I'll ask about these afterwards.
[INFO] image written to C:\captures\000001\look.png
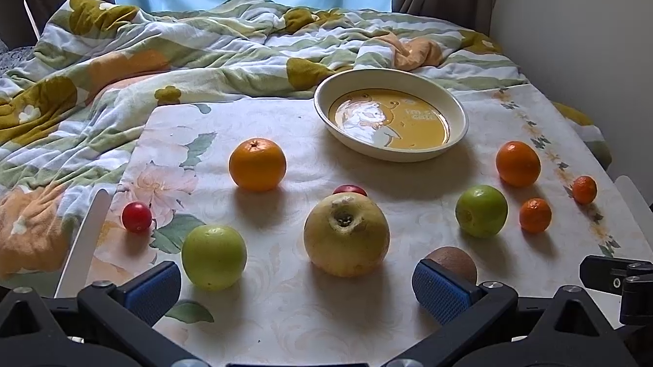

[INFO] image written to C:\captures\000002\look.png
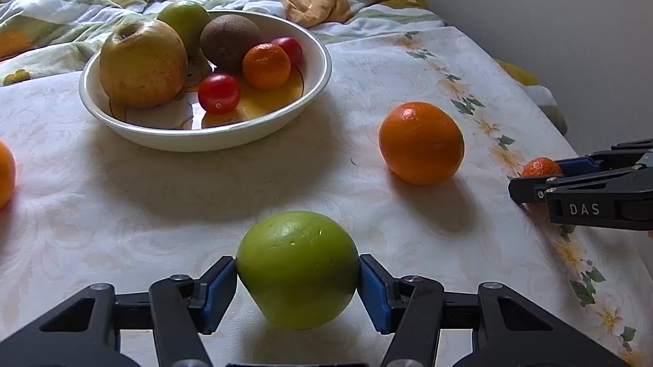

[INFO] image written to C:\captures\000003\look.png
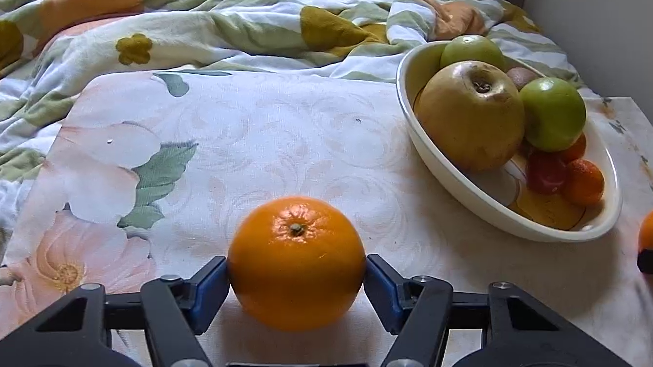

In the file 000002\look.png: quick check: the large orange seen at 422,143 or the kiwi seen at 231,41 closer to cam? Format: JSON {"estimate": "large orange"}
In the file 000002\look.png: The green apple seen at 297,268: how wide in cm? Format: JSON {"estimate_cm": 4.3}
